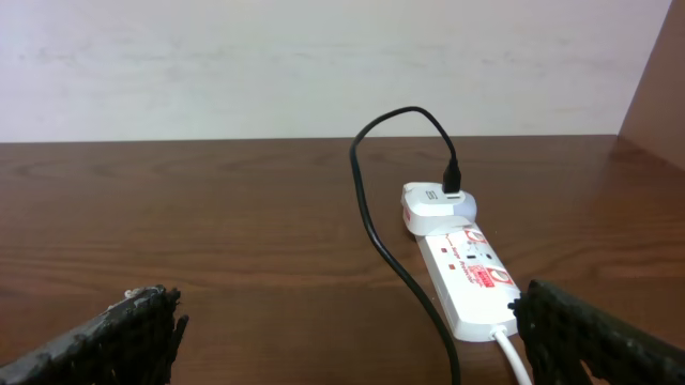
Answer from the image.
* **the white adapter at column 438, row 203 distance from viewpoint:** 13 inches
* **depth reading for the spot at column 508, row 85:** 23 inches
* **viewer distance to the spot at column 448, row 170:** 14 inches
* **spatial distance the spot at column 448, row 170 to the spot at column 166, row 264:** 12 inches
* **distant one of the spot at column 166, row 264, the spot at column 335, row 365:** the spot at column 166, row 264
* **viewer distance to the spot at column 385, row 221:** 16 inches
